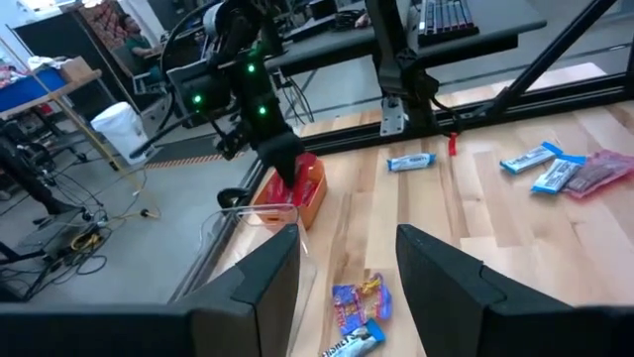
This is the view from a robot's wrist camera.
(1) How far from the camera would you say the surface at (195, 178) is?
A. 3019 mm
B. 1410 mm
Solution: A
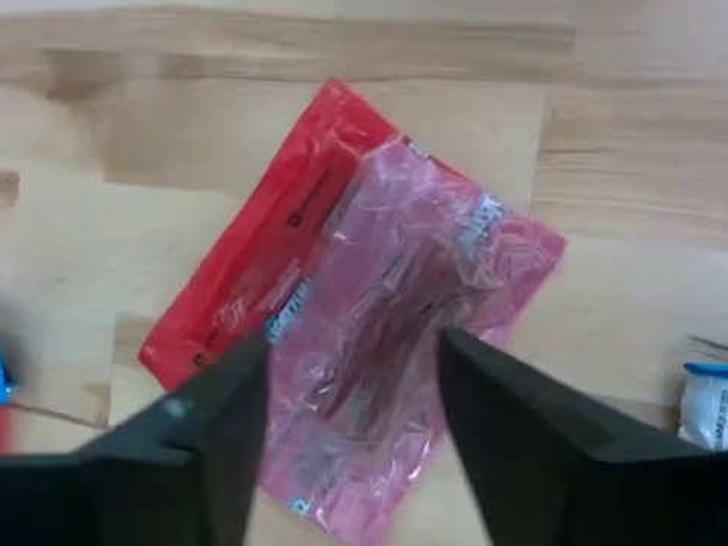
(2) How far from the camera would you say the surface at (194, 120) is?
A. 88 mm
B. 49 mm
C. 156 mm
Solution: C
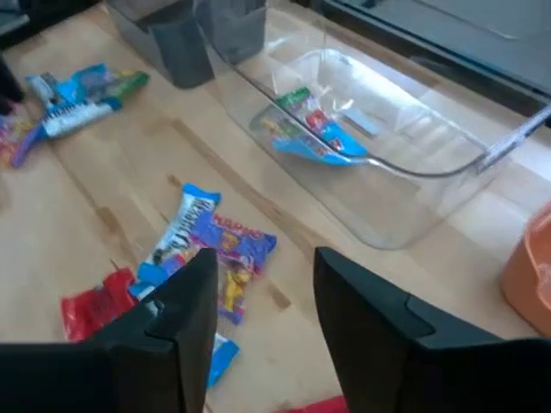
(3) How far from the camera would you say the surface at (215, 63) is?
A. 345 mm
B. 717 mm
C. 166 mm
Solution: A
